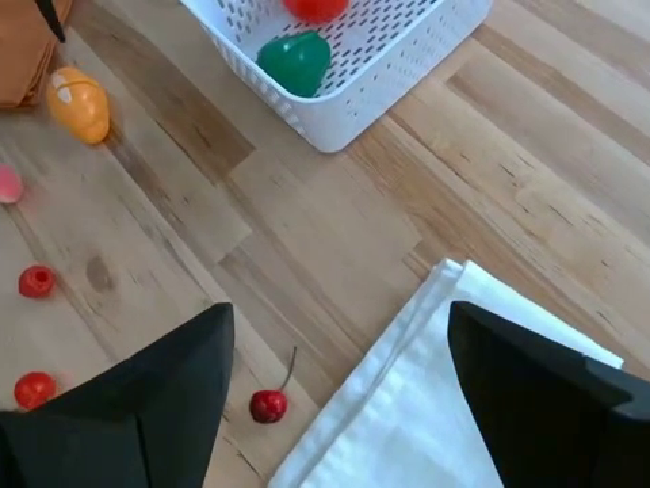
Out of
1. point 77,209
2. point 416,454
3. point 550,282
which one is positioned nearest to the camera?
point 416,454

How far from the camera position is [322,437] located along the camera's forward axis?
0.269 m

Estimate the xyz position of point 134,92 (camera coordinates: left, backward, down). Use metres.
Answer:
(0.162, -0.366, -0.128)

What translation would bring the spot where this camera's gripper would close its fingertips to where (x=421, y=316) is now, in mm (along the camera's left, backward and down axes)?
(-54, -167, 26)

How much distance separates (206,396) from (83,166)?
1.104 feet

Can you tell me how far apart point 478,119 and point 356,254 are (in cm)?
13.1

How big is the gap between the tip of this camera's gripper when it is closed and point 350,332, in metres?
0.187

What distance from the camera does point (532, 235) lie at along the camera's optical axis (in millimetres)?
294

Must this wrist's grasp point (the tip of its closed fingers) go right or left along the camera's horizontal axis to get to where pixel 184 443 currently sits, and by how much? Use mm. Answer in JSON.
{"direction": "left", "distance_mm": 29}

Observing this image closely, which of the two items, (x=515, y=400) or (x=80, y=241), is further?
(x=80, y=241)

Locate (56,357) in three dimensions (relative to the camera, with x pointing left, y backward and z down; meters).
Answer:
(0.198, -0.313, 0.083)

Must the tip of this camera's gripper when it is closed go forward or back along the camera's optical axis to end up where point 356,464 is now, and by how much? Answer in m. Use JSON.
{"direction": "forward", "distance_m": 0.148}

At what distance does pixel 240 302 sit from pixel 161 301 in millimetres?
60

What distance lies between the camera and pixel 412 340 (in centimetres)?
27.3

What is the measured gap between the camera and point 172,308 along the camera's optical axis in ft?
1.022

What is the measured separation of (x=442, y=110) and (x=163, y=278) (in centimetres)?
23.9

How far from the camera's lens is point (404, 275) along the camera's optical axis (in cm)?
29.7

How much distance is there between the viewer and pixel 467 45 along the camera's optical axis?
33.8cm

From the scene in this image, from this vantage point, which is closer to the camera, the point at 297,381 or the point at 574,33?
the point at 297,381

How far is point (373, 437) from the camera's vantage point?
0.260 meters

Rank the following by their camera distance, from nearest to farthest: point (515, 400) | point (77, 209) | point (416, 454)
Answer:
1. point (515, 400)
2. point (416, 454)
3. point (77, 209)

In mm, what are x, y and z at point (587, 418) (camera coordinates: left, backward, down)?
(-37, -63, 24)

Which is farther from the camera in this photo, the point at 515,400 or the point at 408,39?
the point at 408,39

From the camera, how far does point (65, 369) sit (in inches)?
12.17

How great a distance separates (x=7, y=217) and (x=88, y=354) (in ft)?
0.467

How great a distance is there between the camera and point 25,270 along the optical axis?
1.099 feet
